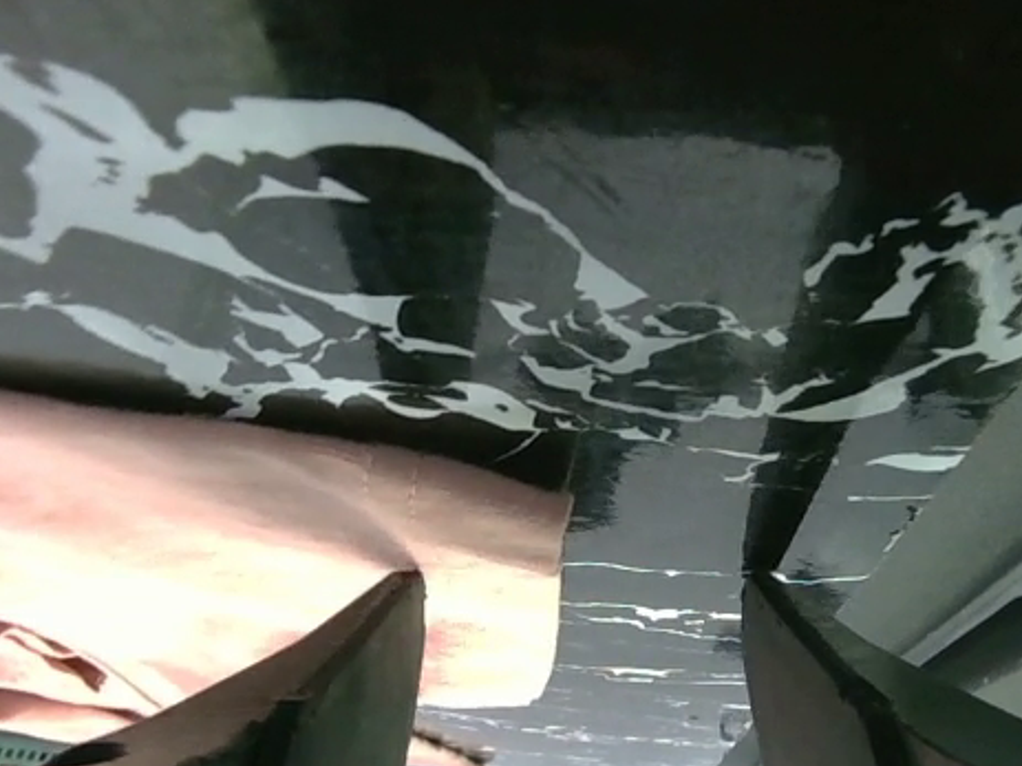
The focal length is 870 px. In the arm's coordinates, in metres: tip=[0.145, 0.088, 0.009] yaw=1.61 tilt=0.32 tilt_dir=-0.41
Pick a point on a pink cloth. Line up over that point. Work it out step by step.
Pink cloth: pixel (120, 559)
Where the gripper would land: (585, 568)
Gap right in the picture ≈ -0.083 m
Gap up in the picture ≈ -0.003 m
Picture right, in the arm's axes = (cos(yaw), sin(yaw)) = (cos(1.61), sin(1.61)) = (-0.039, 0.999)
Picture up, in the arm's axes = (-sin(yaw), cos(yaw)) = (-0.999, -0.039)
Move = gap right · picture right + gap up · picture up = -0.083 · (-0.039, 0.999) + (-0.003) · (-0.999, -0.039) = (0.006, -0.083) m
Goal = tip + move = (0.145, 0.088) + (0.006, -0.083) = (0.151, 0.005) m
Length of the move = √(0.006² + (-0.083)²) = 0.083 m
Lined up before the move (within 0.02 m)? 0.083 ≥ 0.02, so no
